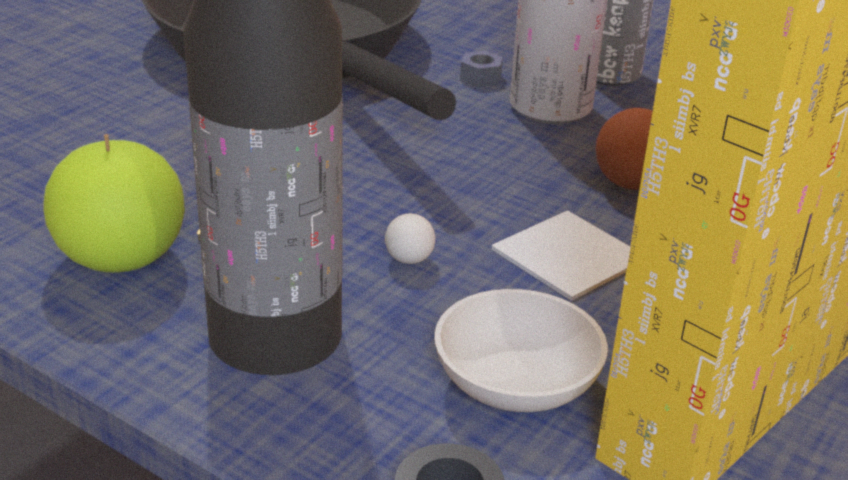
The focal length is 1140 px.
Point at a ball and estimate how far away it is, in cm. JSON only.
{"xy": [410, 238], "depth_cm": 69.4}
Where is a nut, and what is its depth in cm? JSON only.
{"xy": [481, 68], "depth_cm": 92.5}
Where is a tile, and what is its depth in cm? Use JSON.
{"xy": [566, 254], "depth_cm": 72.4}
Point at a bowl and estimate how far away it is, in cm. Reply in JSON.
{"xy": [520, 349], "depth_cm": 64.0}
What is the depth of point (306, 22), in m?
0.523
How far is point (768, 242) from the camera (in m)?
0.481
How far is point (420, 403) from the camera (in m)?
0.604
